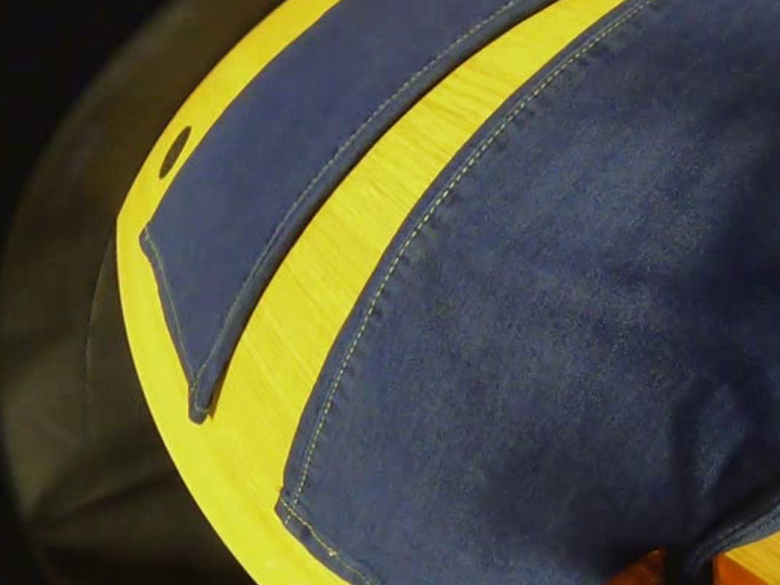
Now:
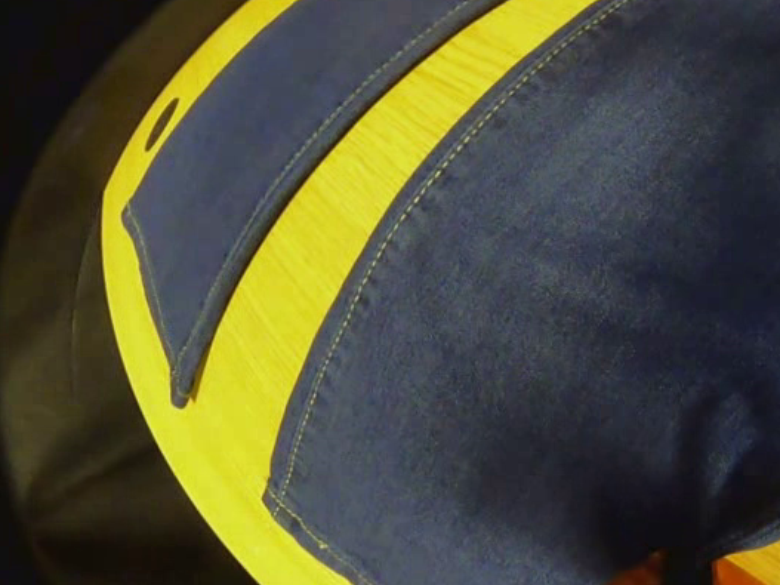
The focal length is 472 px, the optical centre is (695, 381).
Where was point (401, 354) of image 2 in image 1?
[411, 361]
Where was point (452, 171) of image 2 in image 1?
[458, 191]
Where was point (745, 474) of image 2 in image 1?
[738, 465]
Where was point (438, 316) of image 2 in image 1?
[446, 324]
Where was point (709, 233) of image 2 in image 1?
[693, 237]
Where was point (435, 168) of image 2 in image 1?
[443, 189]
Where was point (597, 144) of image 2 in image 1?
[588, 162]
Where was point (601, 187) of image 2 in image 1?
[593, 200]
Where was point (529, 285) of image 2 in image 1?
[529, 292]
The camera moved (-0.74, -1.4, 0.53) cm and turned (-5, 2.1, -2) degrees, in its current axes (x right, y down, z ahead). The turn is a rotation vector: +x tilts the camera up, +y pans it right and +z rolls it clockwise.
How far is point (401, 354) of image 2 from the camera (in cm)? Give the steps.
Match in image 1: (411, 361)
Lens distortion: too large to triangulate
Depth by eye ~ 13.6 cm
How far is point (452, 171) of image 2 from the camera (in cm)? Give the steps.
Match in image 1: (458, 191)
Lens distortion: too large to triangulate
Depth by eye ~ 12.6 cm
